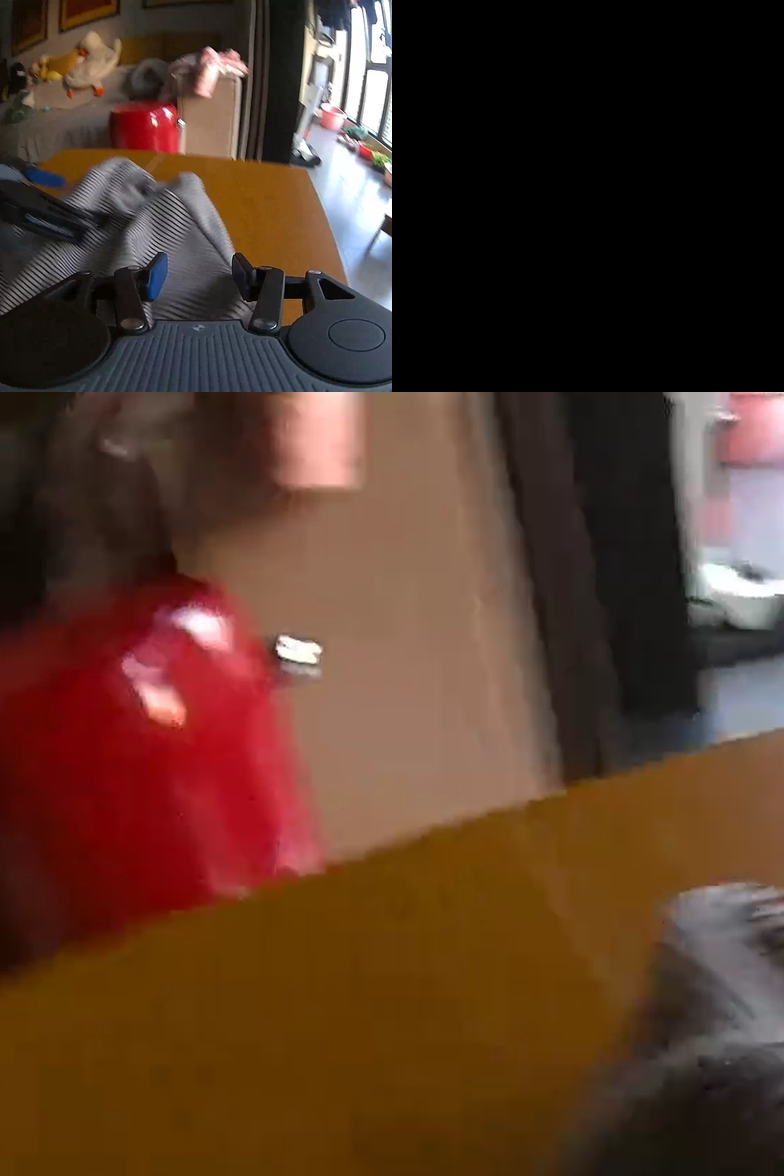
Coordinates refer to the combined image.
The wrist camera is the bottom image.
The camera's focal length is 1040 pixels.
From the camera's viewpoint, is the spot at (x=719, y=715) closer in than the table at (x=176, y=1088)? No.
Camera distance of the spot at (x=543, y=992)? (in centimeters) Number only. 23.7
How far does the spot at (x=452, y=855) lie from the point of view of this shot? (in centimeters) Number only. 30.4
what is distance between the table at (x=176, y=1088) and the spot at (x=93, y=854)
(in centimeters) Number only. 34.7
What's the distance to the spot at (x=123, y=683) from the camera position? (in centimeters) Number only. 56.2
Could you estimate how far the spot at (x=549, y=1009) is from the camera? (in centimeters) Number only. 23.1
